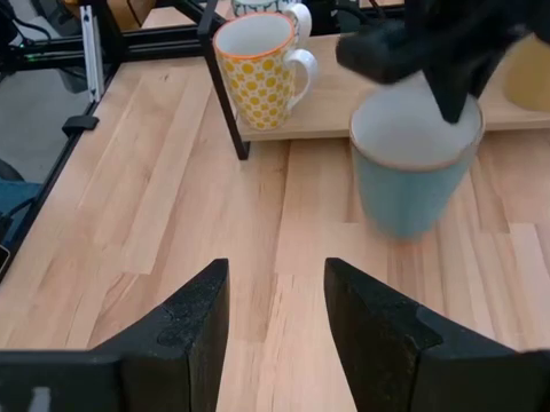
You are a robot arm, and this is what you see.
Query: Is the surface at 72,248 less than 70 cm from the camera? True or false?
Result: true
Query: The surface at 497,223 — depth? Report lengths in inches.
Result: 15.6
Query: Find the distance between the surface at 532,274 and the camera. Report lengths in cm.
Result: 36.3
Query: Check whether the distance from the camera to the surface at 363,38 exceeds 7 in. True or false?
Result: true
